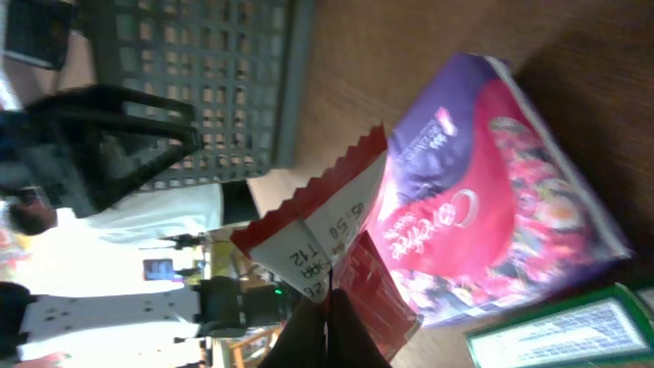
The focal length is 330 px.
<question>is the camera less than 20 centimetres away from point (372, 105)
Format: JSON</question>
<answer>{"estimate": false}</answer>
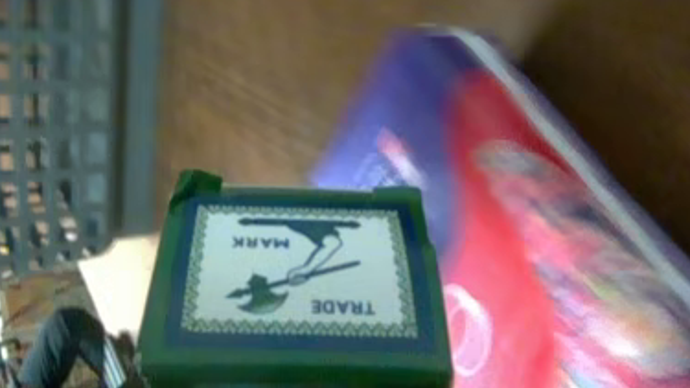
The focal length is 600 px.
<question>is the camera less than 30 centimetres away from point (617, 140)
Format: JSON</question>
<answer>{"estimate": true}</answer>
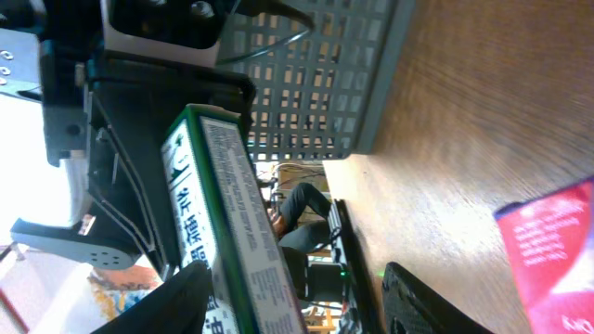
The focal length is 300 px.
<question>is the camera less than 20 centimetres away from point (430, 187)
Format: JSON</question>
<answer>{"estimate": false}</answer>
